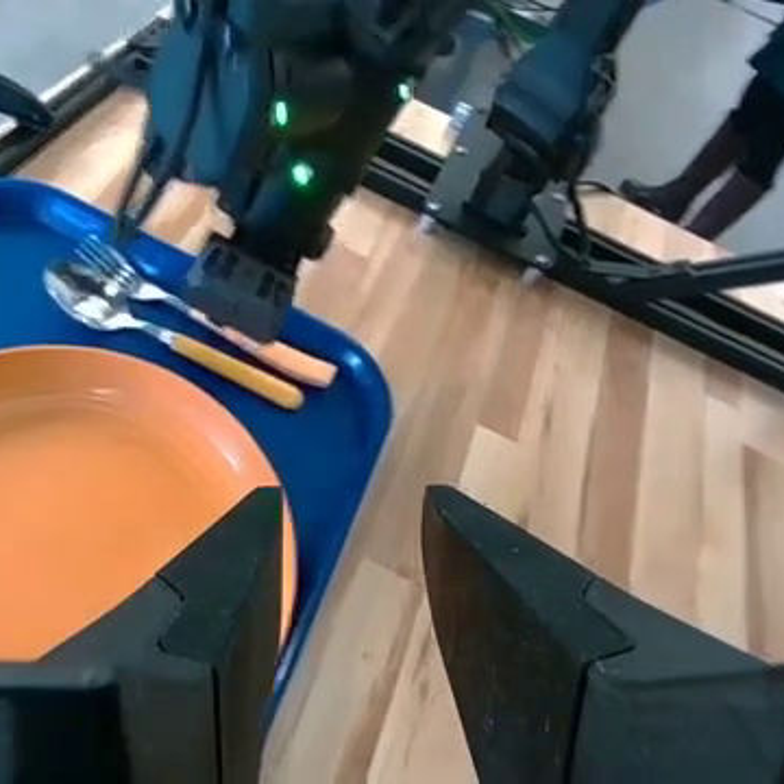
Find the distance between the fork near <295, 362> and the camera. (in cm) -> Roughly 49.9 cm.
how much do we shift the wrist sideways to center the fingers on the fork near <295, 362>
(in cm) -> Left: 1.3 cm.
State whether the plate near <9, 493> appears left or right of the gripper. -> Left.
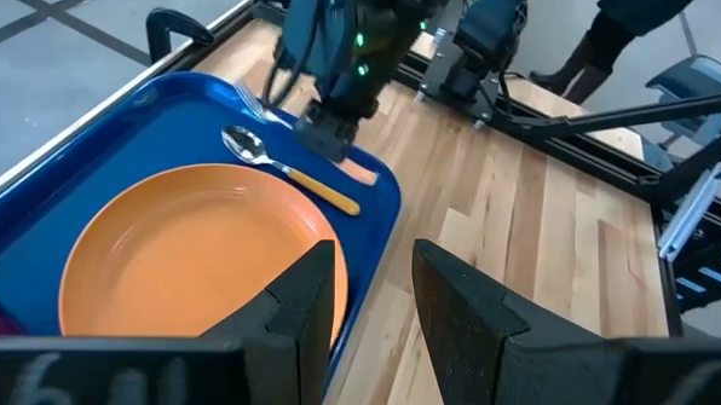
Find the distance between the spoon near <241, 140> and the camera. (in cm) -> Roughly 49.8 cm.
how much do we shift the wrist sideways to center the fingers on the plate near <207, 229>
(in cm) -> Left: 15.5 cm.
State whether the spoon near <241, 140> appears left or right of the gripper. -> Left.
